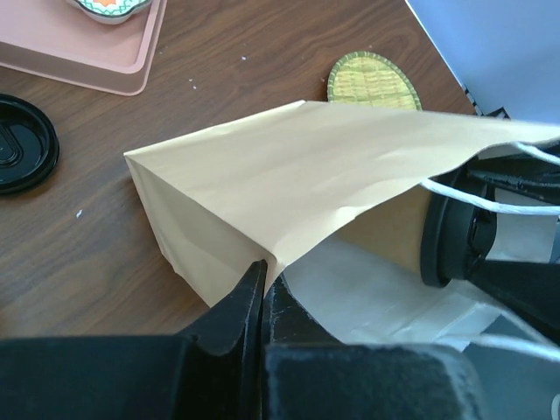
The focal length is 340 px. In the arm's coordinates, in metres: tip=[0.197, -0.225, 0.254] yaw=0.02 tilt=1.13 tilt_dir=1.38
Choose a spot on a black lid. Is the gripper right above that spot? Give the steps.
Black lid: pixel (30, 148)
Where the gripper would land: (183, 286)
Gap right in the image ≈ -0.151 m
Gap up in the image ≈ 0.121 m
Image right, in the arm's axes = (cos(yaw), sin(yaw)) = (cos(0.02), sin(0.02)) = (1.000, 0.020)
Image up, in the arm's axes = (-sin(yaw), cos(yaw)) = (-0.020, 1.000)
Move = gap right * image right + gap up * image up = -0.151 * (1.000, 0.020) + 0.121 * (-0.020, 1.000) = (-0.153, 0.118) m
New position = tip + move = (0.197, -0.225) + (-0.153, 0.118) = (0.044, -0.107) m
Length of the move = sqrt((-0.153)^2 + 0.118^2) = 0.193 m
Lined up (within 0.02 m)? 0.193 >= 0.02, so no
